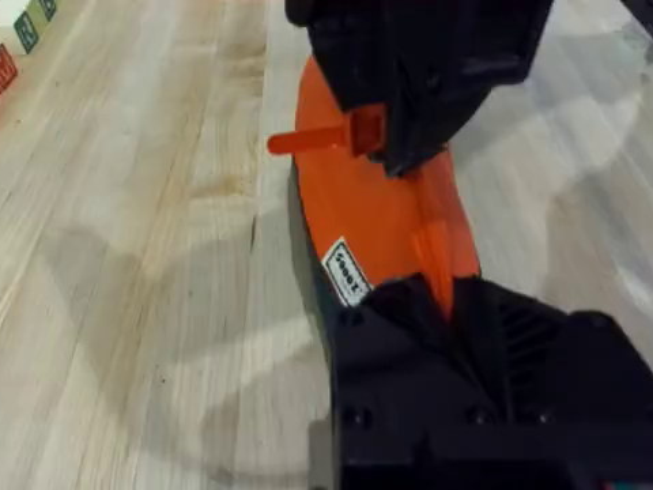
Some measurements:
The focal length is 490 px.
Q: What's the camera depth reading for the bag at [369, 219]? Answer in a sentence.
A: The camera is 20.8 centimetres from the bag at [369, 219].
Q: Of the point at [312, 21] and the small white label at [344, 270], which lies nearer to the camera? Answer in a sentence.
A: The point at [312, 21] is the nearer one.
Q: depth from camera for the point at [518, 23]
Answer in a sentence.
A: Its depth is about 12.9 centimetres.
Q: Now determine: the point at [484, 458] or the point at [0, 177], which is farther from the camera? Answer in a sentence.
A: It would be the point at [0, 177].
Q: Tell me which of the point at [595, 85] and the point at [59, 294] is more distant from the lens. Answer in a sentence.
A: The farther one is the point at [595, 85].
